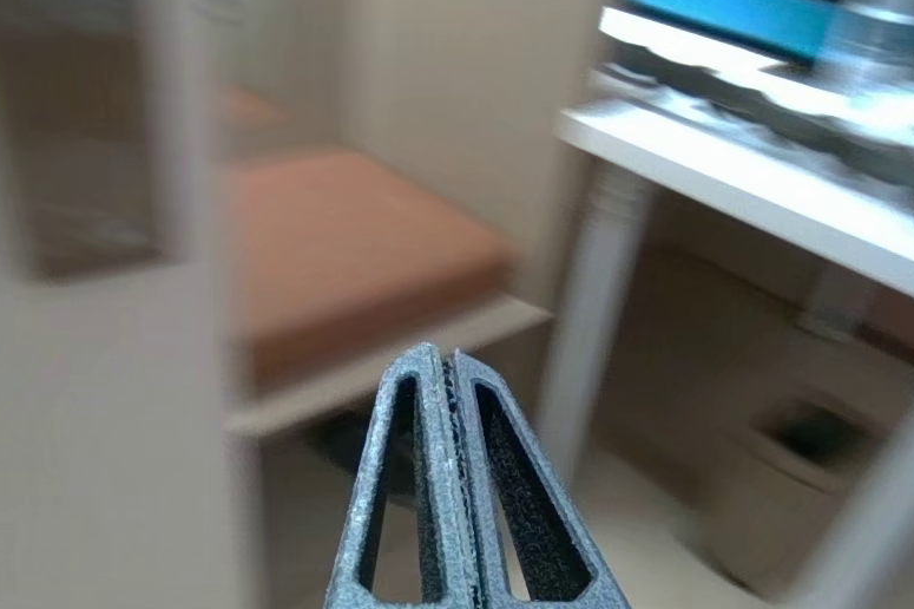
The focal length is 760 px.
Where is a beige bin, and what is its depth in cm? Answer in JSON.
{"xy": [793, 464], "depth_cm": 113.8}
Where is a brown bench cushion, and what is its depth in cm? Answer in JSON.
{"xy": [368, 257], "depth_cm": 105.5}
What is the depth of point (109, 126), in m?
0.328
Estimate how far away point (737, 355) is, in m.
1.804
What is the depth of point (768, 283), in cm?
203.9
